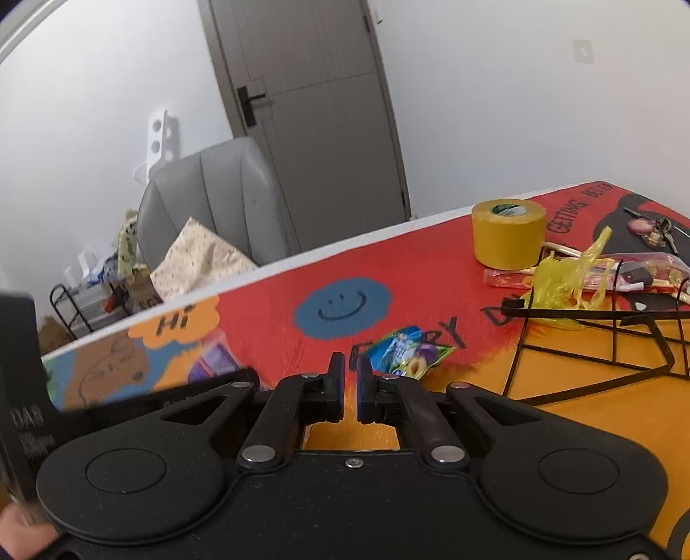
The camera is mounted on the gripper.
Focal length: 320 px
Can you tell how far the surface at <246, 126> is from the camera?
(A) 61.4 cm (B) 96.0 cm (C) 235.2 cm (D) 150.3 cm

D

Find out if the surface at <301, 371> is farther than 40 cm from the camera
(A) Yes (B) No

B

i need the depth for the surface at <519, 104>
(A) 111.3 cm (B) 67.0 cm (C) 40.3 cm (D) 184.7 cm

B

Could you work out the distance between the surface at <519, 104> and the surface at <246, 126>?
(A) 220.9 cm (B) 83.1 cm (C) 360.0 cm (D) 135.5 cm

D

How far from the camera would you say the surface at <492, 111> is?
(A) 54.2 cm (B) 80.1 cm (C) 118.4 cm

B

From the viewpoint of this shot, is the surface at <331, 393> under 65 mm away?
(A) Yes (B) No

B

